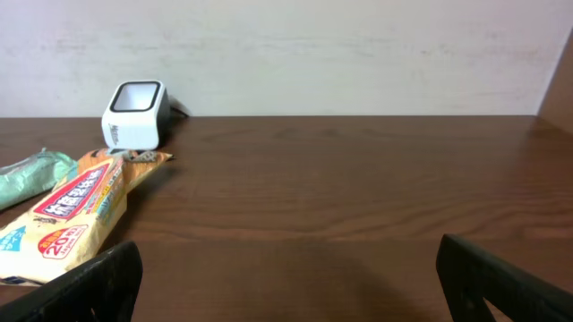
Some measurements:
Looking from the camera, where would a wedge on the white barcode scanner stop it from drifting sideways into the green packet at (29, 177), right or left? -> left
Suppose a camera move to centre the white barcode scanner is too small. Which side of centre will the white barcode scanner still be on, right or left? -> left
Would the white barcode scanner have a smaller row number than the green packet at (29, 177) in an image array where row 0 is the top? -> yes
